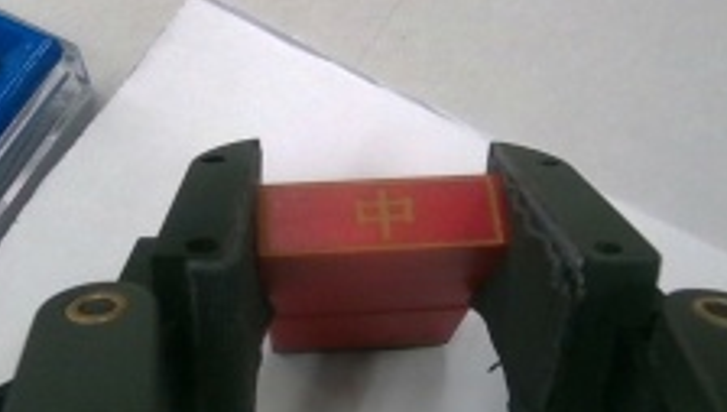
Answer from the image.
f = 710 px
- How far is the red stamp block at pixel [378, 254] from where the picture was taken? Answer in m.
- The camera is 0.097 metres from the red stamp block at pixel [378, 254].
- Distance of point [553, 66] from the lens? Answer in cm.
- 16.0 centimetres, roughly.
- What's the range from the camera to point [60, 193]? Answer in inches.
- It's about 5.3 inches away.
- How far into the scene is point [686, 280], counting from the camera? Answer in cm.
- About 13.8 centimetres from the camera.
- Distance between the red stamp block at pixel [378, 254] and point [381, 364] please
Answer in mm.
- I get 37 millimetres.
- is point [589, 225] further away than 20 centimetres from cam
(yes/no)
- no
